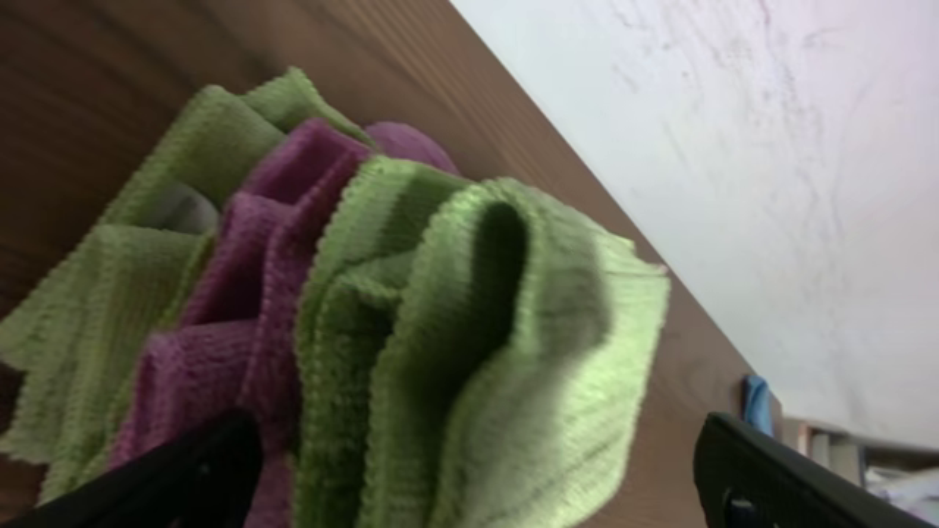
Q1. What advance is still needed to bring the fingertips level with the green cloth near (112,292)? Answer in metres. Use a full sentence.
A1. The forward offset of the green cloth near (112,292) from the gripper's fingertips along the approach axis is 0.024 metres.

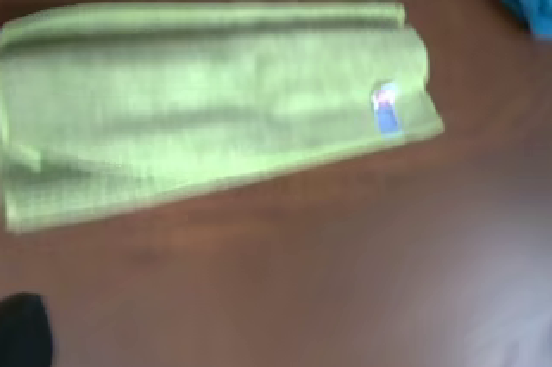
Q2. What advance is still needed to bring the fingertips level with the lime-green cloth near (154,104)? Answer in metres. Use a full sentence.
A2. The forward offset of the lime-green cloth near (154,104) from the gripper's fingertips along the approach axis is 0.206 metres.

